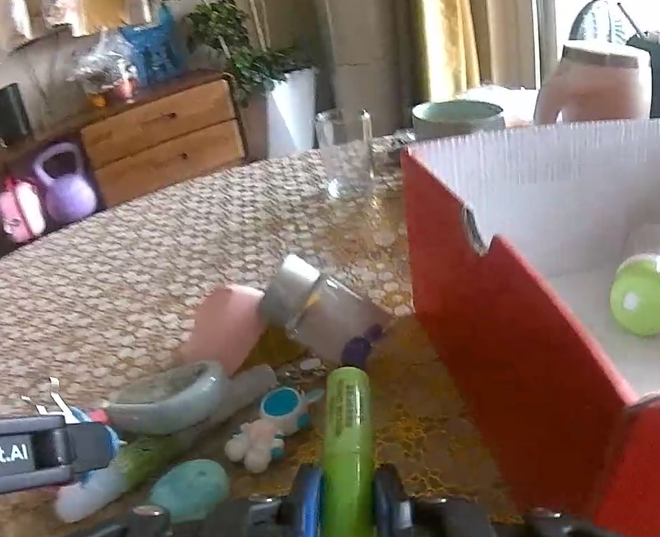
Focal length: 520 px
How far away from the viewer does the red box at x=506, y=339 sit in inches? 7.1 inches
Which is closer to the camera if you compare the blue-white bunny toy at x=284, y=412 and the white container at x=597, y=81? the blue-white bunny toy
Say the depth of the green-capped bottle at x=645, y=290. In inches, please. 9.8 inches
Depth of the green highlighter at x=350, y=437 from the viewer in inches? 5.2 inches
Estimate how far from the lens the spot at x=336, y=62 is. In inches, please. 68.1 inches
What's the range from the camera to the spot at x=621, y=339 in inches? 10.4 inches
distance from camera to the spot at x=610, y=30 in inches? 66.2 inches
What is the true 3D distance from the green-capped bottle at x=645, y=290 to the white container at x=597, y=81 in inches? 9.4 inches
